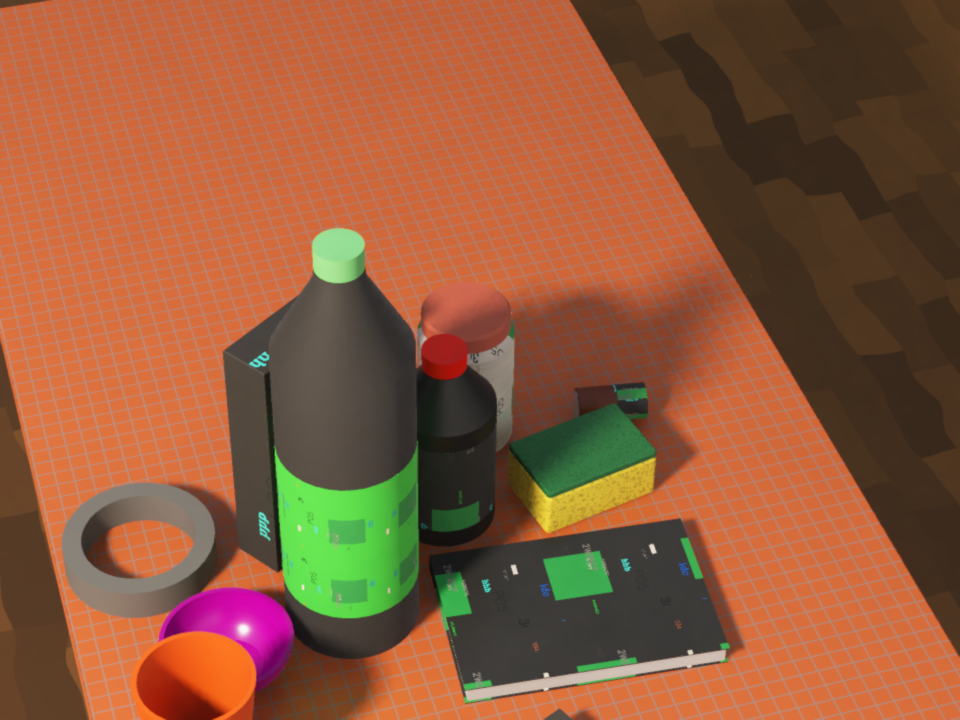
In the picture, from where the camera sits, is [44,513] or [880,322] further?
[880,322]

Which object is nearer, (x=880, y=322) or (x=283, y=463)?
(x=283, y=463)

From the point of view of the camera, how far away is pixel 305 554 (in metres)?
1.48

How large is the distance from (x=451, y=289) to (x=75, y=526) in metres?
0.30

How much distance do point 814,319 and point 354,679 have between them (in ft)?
4.81

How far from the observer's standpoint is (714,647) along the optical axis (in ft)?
5.02

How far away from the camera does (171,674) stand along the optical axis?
143.3 cm

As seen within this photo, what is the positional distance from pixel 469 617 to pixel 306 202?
1.538ft

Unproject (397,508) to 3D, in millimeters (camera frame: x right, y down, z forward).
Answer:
(-51, 92, 1463)

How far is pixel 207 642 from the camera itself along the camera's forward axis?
1.42 meters

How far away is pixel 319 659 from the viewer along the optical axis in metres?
1.54

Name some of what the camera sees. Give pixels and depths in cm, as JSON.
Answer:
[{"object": "sponge", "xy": [581, 467], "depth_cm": 161.2}]

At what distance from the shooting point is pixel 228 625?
1545mm

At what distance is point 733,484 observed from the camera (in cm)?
165.8

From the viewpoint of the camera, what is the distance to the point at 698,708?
1510mm

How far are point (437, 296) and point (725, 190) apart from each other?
1496mm

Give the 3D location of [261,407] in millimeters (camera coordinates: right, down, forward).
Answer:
(-137, 30, 1492)

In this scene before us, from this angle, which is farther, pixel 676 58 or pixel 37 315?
pixel 676 58
